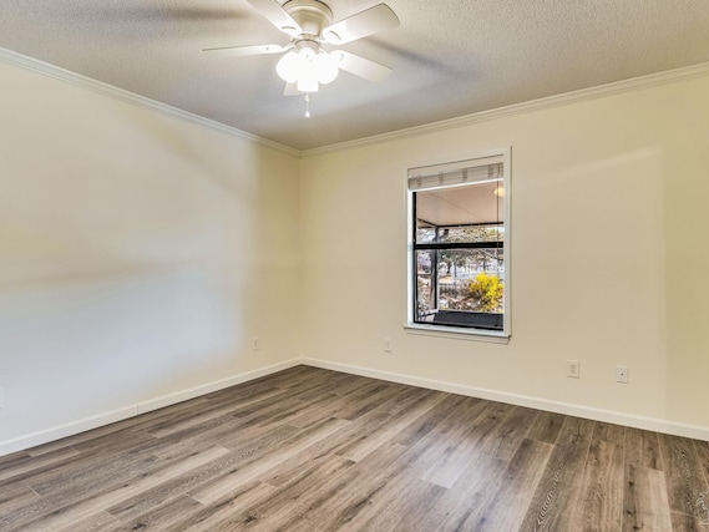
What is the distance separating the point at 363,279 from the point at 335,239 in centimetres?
54

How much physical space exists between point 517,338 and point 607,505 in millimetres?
1458

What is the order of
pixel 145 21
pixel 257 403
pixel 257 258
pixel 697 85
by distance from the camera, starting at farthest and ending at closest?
pixel 257 258
pixel 257 403
pixel 697 85
pixel 145 21

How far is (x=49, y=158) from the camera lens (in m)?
2.68

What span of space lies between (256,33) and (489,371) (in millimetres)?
2940

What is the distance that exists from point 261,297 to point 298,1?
2.79 m

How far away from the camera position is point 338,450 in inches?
98.2

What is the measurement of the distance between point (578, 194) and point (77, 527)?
347 centimetres

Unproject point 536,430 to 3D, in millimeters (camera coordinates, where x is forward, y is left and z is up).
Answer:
(2721, -1231, -1112)

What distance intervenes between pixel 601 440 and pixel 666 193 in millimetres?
1657

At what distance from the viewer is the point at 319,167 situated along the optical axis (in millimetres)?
4440

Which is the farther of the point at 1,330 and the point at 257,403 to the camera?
the point at 257,403

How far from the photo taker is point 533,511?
72.8 inches

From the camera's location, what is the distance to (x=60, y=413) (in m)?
2.71

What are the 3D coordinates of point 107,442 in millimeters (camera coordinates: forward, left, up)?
(2630, 1555, -1117)

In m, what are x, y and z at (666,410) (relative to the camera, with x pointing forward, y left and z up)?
(2.63, -2.06, -0.95)

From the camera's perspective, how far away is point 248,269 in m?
4.00

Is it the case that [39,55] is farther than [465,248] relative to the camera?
No

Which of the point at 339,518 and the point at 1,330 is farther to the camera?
the point at 1,330

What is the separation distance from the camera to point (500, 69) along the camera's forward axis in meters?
2.61

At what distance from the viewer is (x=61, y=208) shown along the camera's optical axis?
8.98 feet

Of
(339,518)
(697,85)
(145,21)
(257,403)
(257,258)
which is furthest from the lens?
(257,258)

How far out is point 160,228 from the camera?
129 inches
